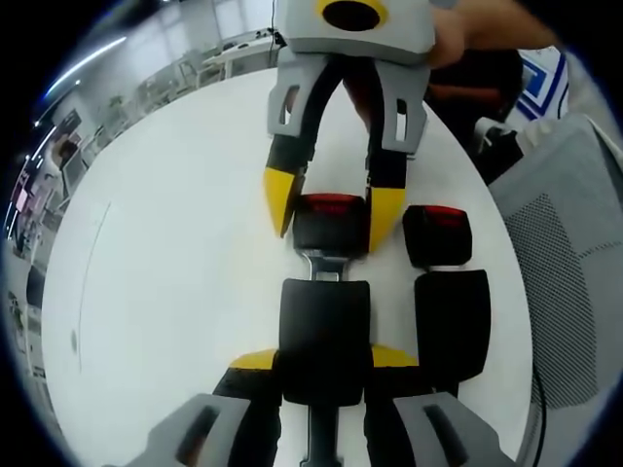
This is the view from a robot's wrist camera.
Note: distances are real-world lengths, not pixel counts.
The estimated distance from pixel (451, 159) to pixel (154, 326) is 366 millimetres.
Pixel (149, 266) sits 155 millimetres from the camera.
Looking through the camera, pixel (291, 240) is about 160 millimetres away.
Of pixel (154, 326) and pixel (451, 159), the more distant from the viewpoint is pixel (451, 159).
Pixel (447, 131) sits deeper in the scene than pixel (246, 174), by 42 millimetres.
Pixel (276, 208) sits 135 millimetres from the camera.
